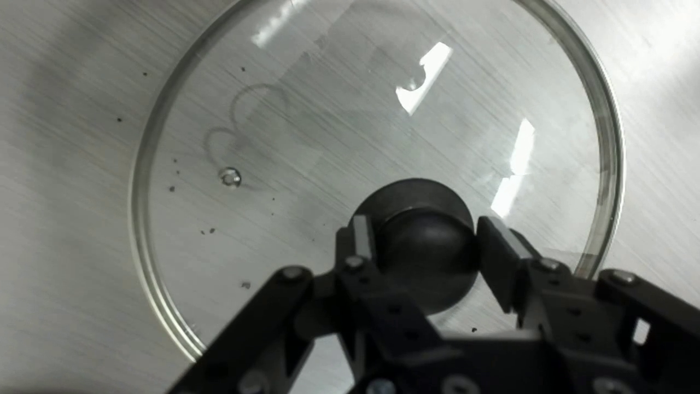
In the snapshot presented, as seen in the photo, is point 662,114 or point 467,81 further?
point 662,114

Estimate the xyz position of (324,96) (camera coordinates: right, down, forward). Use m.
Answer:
(-0.017, -0.063, 0.246)

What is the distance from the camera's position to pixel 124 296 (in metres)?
0.272

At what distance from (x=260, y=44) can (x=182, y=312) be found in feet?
0.621

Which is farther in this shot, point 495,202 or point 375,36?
point 495,202

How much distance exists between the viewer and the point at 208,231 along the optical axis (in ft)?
0.871

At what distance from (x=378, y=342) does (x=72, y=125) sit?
23.0cm

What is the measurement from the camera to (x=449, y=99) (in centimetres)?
25.8

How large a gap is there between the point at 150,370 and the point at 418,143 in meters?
0.254

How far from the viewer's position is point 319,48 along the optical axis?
0.235 meters

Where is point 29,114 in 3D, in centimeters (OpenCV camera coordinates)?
(-18.0, -4.7, 22.5)

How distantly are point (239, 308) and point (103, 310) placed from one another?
0.089 metres

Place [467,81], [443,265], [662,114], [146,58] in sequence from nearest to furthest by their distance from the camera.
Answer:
[443,265] < [146,58] < [467,81] < [662,114]

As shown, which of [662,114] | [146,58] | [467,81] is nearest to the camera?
[146,58]

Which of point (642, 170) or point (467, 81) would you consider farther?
point (642, 170)

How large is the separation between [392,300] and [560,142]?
0.235 metres

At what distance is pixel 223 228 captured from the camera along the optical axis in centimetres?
26.6

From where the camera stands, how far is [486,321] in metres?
0.330

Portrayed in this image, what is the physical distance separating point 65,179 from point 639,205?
0.401 metres

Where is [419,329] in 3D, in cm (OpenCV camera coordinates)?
(1.5, 3.0, 9.1)

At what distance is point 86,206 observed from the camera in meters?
0.247

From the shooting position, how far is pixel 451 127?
0.265 metres

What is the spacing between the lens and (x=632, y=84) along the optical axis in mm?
274
